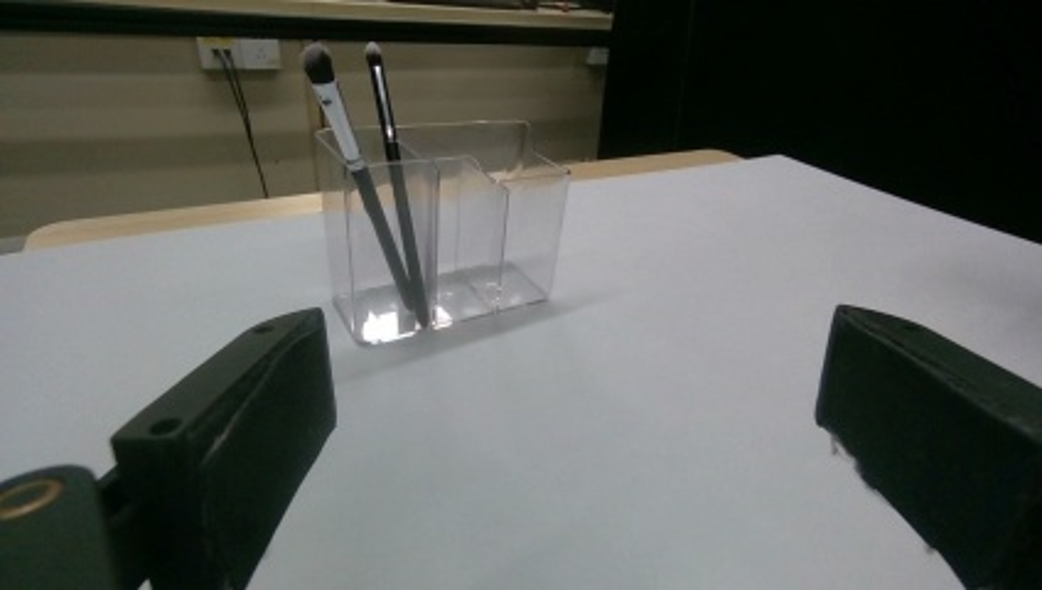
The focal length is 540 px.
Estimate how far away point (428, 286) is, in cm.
28.6
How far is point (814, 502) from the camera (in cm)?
22.7
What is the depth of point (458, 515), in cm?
20.6
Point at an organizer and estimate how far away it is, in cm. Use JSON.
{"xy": [487, 190], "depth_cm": 27.6}
